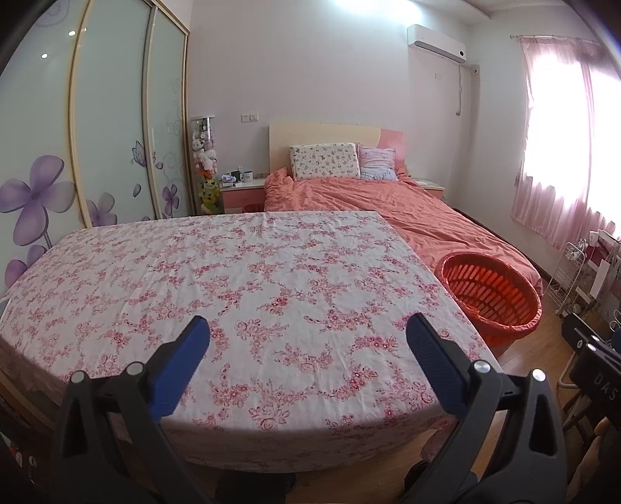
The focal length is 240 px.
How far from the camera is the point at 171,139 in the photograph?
5.751 feet

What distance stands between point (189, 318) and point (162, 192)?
1828 mm

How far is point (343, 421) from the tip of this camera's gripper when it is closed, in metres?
0.154

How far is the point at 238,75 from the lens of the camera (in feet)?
6.196

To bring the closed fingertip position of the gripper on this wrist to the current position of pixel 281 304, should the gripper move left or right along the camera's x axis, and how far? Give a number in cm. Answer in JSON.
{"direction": "left", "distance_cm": 4.1}

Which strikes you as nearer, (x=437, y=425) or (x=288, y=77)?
(x=437, y=425)

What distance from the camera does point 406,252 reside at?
0.500 meters

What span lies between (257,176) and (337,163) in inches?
33.27

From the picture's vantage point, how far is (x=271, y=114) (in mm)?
2164

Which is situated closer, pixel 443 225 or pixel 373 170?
pixel 443 225

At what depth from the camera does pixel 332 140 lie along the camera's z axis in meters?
2.298

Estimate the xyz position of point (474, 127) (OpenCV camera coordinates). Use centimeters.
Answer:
(227.3, -172.6, 235.4)

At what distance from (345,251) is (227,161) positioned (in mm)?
2277

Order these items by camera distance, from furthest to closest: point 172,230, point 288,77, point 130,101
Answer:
point 288,77
point 130,101
point 172,230

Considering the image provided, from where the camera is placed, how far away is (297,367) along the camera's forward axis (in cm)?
25.6

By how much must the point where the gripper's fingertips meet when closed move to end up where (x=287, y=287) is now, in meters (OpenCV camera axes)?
(-0.036, 0.021, 0.260)

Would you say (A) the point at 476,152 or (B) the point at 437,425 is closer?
(B) the point at 437,425

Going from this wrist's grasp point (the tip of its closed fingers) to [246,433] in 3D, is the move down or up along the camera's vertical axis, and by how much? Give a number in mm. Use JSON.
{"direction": "down", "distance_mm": 145}

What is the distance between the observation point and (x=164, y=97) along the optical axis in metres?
1.456

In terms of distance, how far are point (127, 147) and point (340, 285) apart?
1.628 metres

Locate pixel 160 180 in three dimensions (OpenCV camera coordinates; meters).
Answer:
(-1.217, -0.594, 1.623)

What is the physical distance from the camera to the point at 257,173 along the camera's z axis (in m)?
2.445

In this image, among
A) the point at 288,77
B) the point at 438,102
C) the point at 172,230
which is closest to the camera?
the point at 172,230

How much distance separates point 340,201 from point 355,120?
4.218 feet

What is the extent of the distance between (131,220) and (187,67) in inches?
71.88

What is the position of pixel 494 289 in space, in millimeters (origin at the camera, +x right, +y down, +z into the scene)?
(502, 98, 498)

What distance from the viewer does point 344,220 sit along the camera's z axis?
2.156ft
